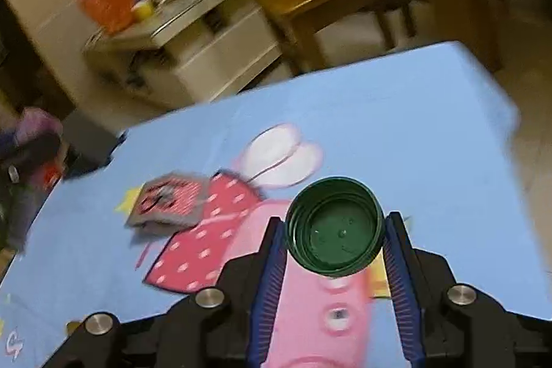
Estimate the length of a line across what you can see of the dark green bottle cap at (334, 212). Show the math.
Real size ≈ 3.2 cm
Edge pixels: (334, 177), (334, 276)
Size in the image = 276 − 177 = 99 px
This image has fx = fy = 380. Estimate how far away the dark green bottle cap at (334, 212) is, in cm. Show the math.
Distance from the camera = focal length × real size ÷ size in the image = 380 × 3.2 ÷ 99 = 12.3 cm
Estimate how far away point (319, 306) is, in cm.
20.3
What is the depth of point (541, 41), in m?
1.081
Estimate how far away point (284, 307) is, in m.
0.209
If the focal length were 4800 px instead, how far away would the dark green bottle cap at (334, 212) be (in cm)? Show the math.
Distance from the camera = focal length × real size ÷ size in the image = 4800 × 3.2 ÷ 99 = 155.2 cm
